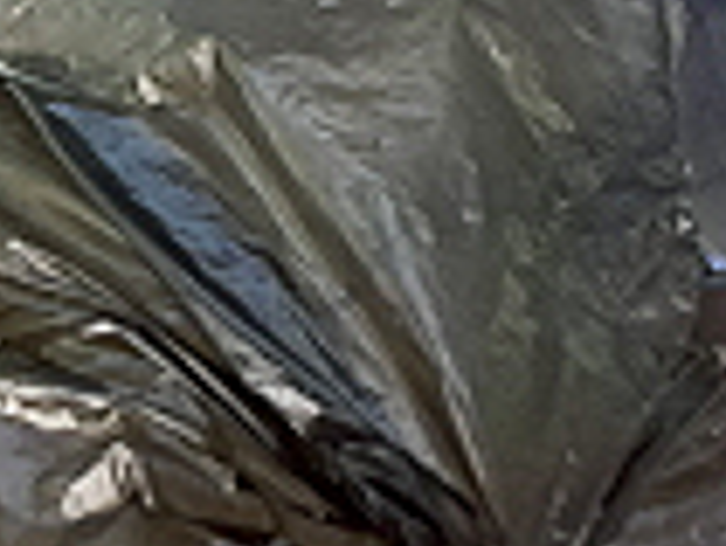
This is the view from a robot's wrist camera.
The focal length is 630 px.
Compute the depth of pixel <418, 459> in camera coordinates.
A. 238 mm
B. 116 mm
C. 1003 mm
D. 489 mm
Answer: B. 116 mm
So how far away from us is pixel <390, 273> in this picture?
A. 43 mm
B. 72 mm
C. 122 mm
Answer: C. 122 mm
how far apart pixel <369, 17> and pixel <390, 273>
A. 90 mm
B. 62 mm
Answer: B. 62 mm
